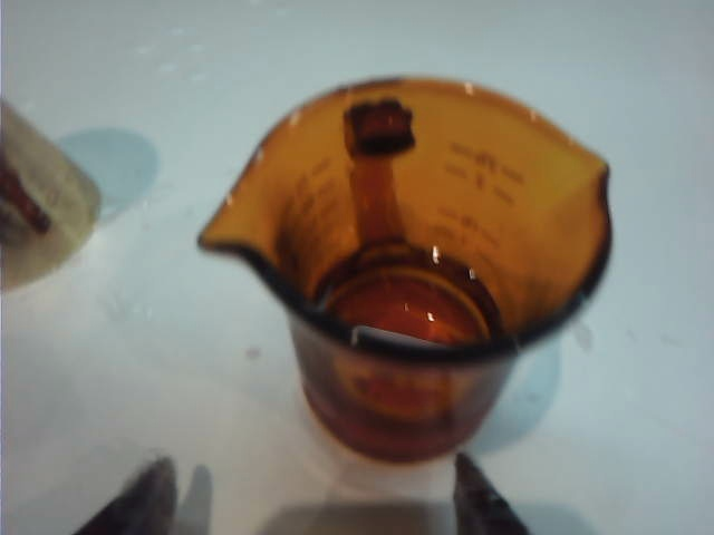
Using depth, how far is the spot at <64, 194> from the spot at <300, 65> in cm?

approx. 10.6cm

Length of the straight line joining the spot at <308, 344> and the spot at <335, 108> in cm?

approx. 4.5cm

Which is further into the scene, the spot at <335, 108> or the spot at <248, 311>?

the spot at <248, 311>

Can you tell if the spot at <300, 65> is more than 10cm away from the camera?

yes

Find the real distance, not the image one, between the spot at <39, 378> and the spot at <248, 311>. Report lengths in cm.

approx. 5.3cm

